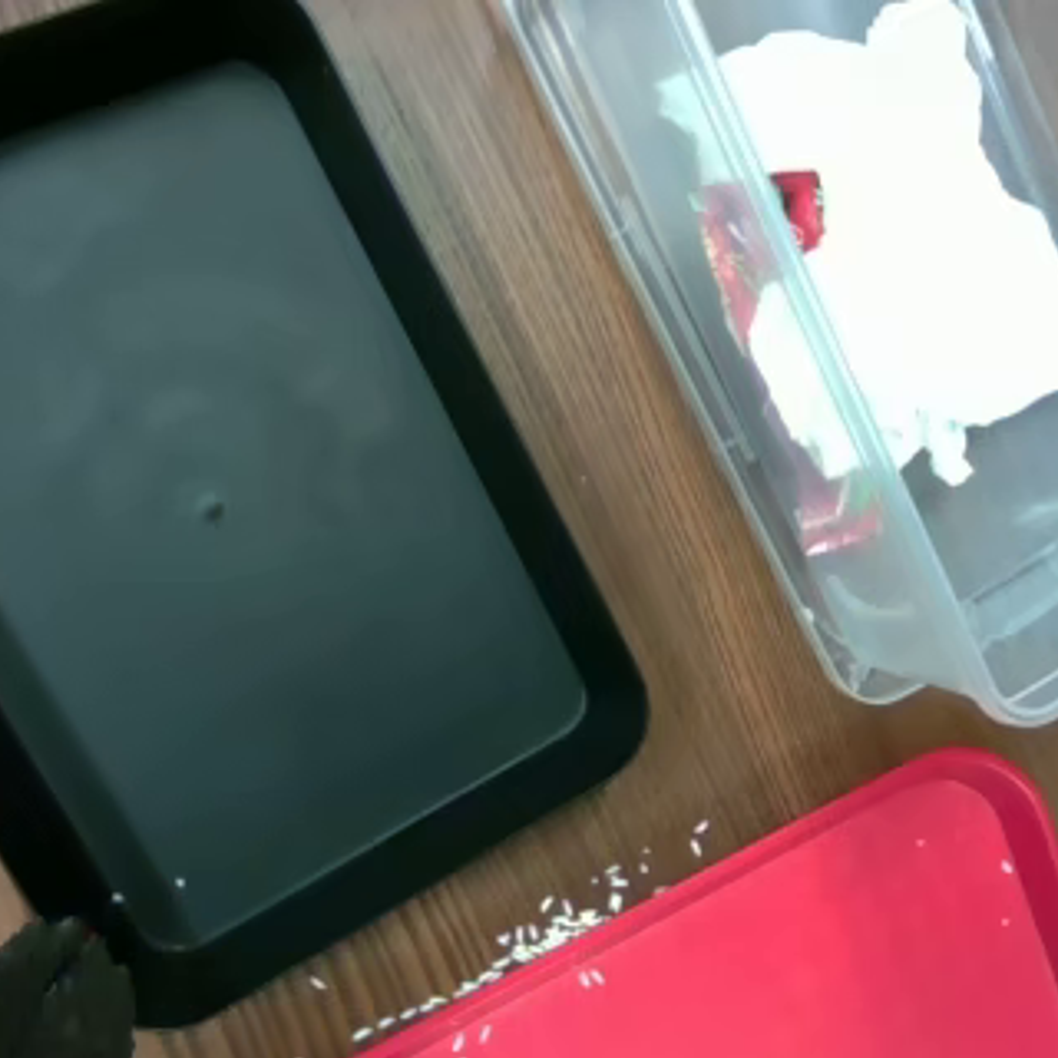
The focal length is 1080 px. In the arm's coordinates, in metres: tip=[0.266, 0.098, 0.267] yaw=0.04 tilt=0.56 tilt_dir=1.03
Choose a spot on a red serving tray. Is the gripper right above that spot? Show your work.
Red serving tray: at (841, 1029)
Spot straight below the gripper: (367, 699)
Offset right in the image ≈ 0.181 m
Offset up in the image ≈ -0.133 m
Image right, in the arm's axes = (cos(yaw), sin(yaw)) = (cos(0.04), sin(0.04)) = (0.999, 0.040)
Image up, in the arm's axes = (-sin(yaw), cos(yaw)) = (-0.040, 0.999)
Move = offset right × image right + offset up × image up = 0.181 × (0.999, 0.040) + (-0.133) × (-0.040, 0.999) = (0.186, -0.126) m
Goal = tip + move = (0.266, 0.098) + (0.186, -0.126) = (0.452, -0.028) m
Length of the move = √(0.186² + (-0.126)²) = 0.225 m
Lined up (within 0.02 m)? 0.225 ≥ 0.02, so no
